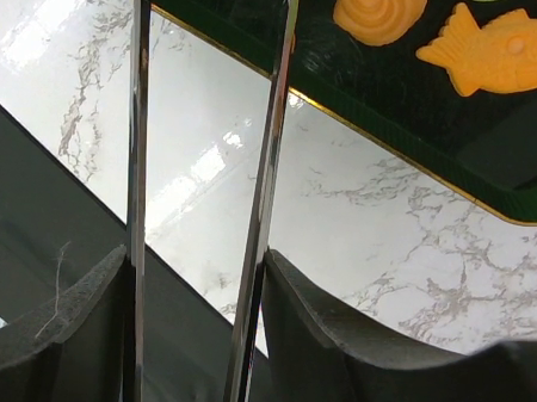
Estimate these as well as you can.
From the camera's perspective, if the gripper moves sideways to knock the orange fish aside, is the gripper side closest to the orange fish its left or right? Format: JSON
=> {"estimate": "right"}
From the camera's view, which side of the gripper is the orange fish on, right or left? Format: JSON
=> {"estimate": "right"}
